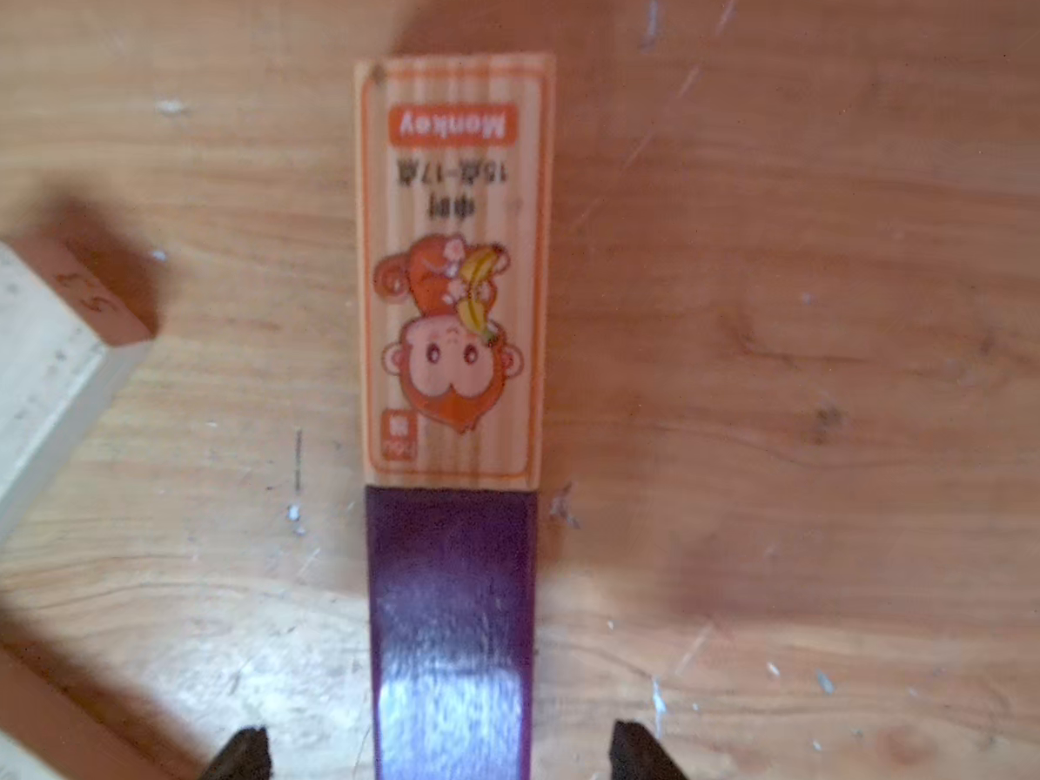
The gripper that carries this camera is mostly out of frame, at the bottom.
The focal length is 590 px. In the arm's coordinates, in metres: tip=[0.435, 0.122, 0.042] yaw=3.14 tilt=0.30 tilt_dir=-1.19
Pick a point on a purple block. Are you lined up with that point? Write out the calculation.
Purple block: pixel (452, 640)
Going straight down, the gripper lands at: (450, 731)
Offset right in the image ≈ 0.000 m
Offset up in the image ≈ 0.016 m
Image right, in the arm's axes = (cos(yaw), sin(yaw)) = (cos(3.14), sin(3.14)) = (-1.000, 0.002)
Image up, in the arm's axes = (-sin(yaw), cos(yaw)) = (-0.002, -1.000)
Move = offset right × image right + offset up × image up = 0.000 × (-1.000, 0.002) + 0.016 × (-0.002, -1.000) = (0.000, -0.016) m
Target = tip + move = (0.435, 0.122) + (0.000, -0.016) = (0.435, 0.106) m
Length of the move = √(0.000² + (-0.016)²) = 0.016 m
Lined up (within 0.02 m)? 0.016 < 0.02, so yes
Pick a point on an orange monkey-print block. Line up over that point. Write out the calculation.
Orange monkey-print block: pixel (453, 270)
Going straight down, the gripper lands at: (450, 731)
Offset right in the image ≈ 0.000 m
Offset up in the image ≈ 0.073 m
Image right, in the arm's axes = (cos(yaw), sin(yaw)) = (cos(3.14), sin(3.14)) = (-1.000, 0.002)
Image up, in the arm's axes = (-sin(yaw), cos(yaw)) = (-0.002, -1.000)
Move = offset right × image right + offset up × image up = 0.000 × (-1.000, 0.002) + 0.073 × (-0.002, -1.000) = (0.000, -0.073) m
Target = tip + move = (0.435, 0.122) + (0.000, -0.073) = (0.435, 0.049) m
Length of the move = √(0.000² + (-0.073)²) = 0.073 m
Already lined up (within 0.02 m)? 0.073 ≥ 0.02, so no
